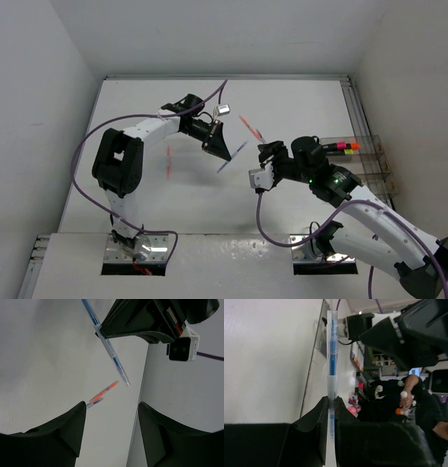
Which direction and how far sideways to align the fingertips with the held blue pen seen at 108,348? left 0.2 inches
